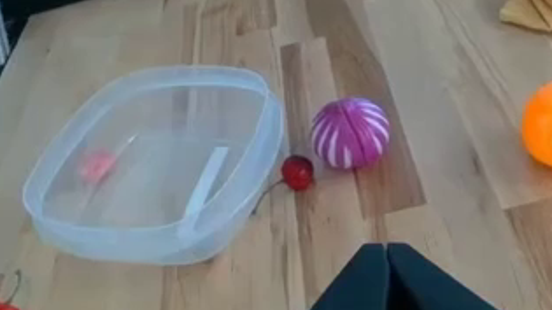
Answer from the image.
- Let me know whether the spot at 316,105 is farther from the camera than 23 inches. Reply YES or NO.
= NO
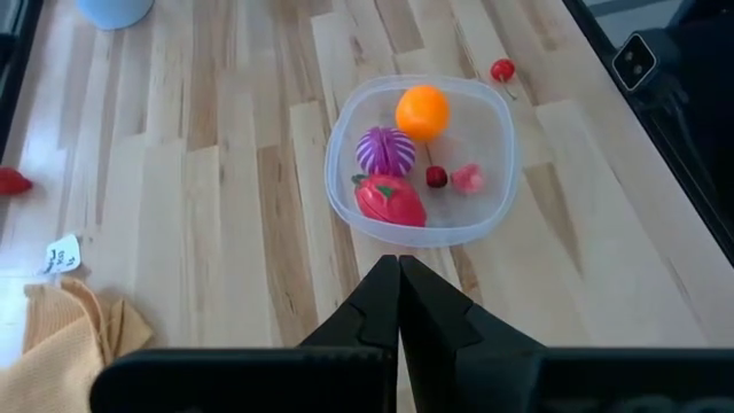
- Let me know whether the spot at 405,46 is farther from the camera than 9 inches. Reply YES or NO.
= YES
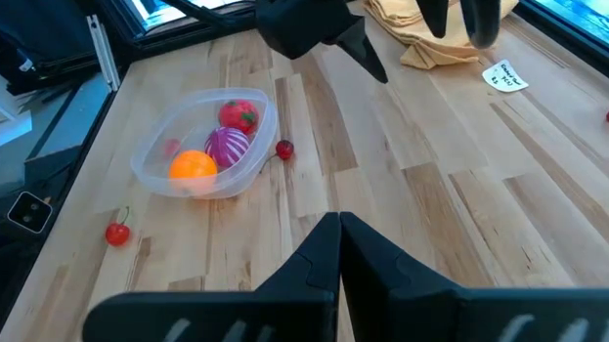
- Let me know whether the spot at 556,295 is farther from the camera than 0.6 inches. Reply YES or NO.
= YES
